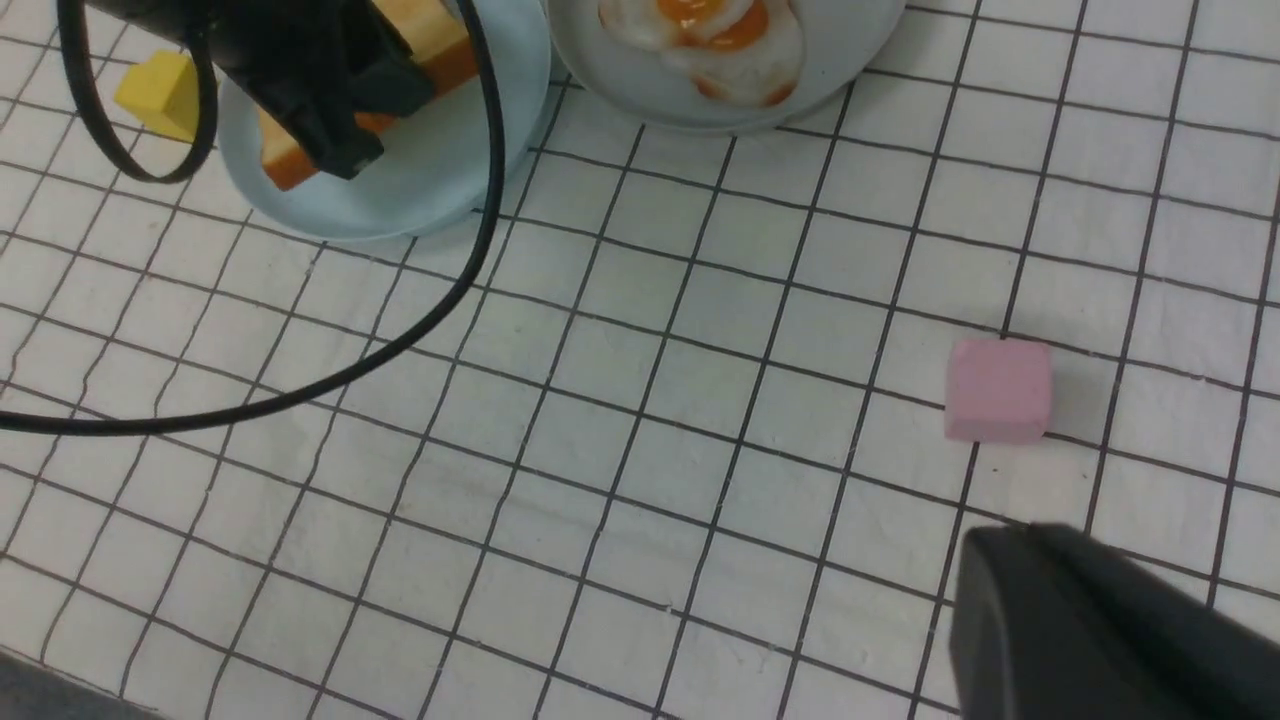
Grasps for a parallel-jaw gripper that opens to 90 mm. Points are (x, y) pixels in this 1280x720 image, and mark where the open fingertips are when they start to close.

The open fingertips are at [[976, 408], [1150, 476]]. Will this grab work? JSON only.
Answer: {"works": false, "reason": "finger_hits_object"}

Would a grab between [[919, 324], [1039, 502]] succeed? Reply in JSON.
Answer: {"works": true}

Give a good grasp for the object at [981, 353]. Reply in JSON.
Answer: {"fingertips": [[917, 396], [1065, 405]]}

